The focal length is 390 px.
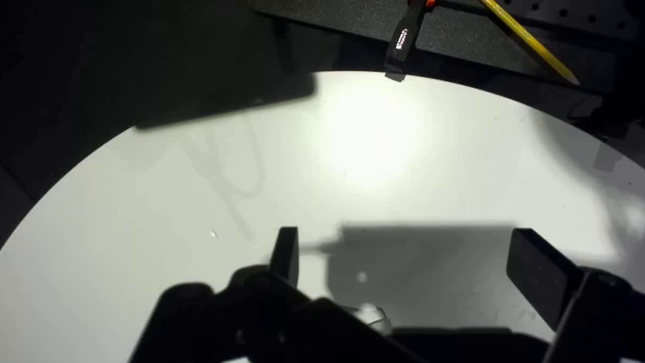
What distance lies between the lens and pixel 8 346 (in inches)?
19.35

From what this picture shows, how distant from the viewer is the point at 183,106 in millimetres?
454

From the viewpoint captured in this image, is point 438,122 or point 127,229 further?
point 127,229

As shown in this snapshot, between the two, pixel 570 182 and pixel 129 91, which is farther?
pixel 129 91

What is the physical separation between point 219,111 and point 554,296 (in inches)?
15.34

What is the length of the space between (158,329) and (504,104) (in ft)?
1.281

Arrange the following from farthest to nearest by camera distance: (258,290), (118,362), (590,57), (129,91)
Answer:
(129,91) → (118,362) → (590,57) → (258,290)

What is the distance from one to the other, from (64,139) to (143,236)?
1.323 meters

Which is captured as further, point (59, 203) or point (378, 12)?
point (59, 203)

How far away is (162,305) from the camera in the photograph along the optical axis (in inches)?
4.04

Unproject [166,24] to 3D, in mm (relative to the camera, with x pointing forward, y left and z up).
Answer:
(1442, 562, 564)

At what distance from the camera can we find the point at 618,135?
1.300 ft

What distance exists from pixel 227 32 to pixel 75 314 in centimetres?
113.2

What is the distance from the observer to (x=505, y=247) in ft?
1.290

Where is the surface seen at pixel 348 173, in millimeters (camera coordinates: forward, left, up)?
(420, -28, 9)

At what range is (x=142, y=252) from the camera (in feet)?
1.510

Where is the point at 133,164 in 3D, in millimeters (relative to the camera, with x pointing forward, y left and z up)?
(465, 219, 20)

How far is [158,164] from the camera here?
459 mm

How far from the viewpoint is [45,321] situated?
0.482 meters

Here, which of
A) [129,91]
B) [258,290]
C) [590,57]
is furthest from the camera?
[129,91]

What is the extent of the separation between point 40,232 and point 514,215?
546 mm

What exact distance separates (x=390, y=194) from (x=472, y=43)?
17.6cm

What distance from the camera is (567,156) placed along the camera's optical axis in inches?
15.10
